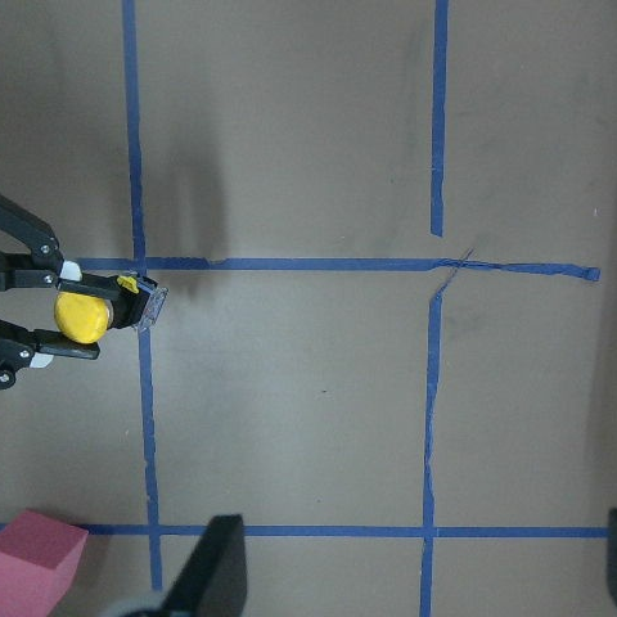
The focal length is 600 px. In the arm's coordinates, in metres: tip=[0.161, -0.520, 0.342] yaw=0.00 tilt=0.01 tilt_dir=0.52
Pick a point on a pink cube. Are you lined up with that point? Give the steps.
Pink cube: at (28, 564)
Where the gripper would land: (392, 340)
Gap right in the picture ≈ -0.288 m
Gap up in the picture ≈ -0.163 m
Picture right, in the arm's axes = (cos(yaw), sin(yaw)) = (cos(0.00), sin(0.00)) = (1.000, 0.000)
Picture up, in the arm's axes = (-sin(yaw), cos(yaw)) = (0.000, 1.000)
Move = gap right * picture right + gap up * picture up = -0.288 * (1.000, 0.000) + (-0.163) * (0.000, 1.000) = (-0.288, -0.163) m
Target = tip + move = (0.161, -0.520) + (-0.288, -0.163) = (-0.127, -0.683) m
Distance to move = sqrt((-0.288)^2 + (-0.163)^2) = 0.331 m
Lined up (within 0.02 m)? 0.331 >= 0.02, so no
